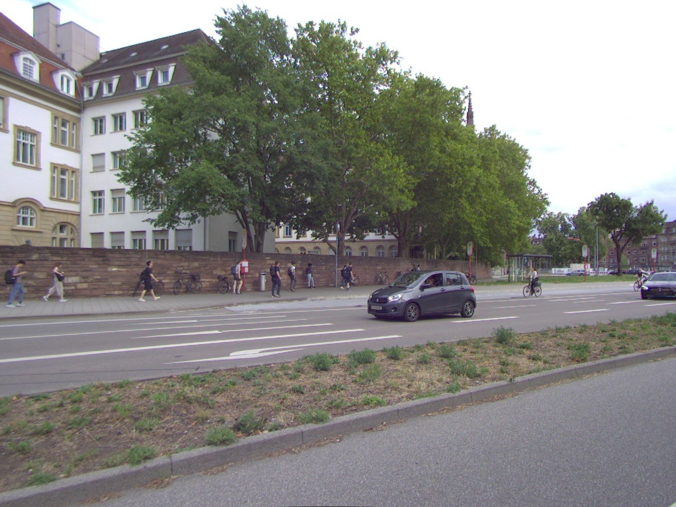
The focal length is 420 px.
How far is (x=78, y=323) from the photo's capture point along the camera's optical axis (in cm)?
1085

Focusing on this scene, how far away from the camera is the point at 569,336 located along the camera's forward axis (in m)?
7.75

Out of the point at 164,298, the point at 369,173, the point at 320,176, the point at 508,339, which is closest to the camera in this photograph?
the point at 508,339

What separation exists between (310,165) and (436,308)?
37.4 ft

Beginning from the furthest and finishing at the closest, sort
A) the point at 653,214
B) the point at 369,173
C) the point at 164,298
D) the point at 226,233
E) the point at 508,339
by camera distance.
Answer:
the point at 653,214
the point at 226,233
the point at 369,173
the point at 164,298
the point at 508,339

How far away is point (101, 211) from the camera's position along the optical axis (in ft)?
115

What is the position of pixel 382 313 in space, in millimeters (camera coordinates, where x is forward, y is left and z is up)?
(13404, -1431, -1863)

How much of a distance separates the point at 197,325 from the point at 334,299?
1077 centimetres

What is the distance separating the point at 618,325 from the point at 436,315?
4.81 m

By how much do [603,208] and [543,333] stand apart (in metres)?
57.5

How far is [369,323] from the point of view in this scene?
10.8 m

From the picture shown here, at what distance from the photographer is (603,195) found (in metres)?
55.9

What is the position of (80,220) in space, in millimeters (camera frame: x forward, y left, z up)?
(35853, 22492, 2764)

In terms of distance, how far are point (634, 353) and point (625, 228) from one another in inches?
2329

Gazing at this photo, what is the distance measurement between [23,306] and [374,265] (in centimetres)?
2379

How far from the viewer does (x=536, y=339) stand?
749 cm

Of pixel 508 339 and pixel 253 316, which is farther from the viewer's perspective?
pixel 253 316

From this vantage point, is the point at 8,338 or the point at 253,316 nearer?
the point at 8,338

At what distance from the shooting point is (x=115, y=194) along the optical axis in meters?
34.9

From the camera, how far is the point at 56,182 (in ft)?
113

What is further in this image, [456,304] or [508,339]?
[456,304]

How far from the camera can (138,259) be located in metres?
20.6

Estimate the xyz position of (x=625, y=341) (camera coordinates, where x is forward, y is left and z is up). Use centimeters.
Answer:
(727, -496, -146)
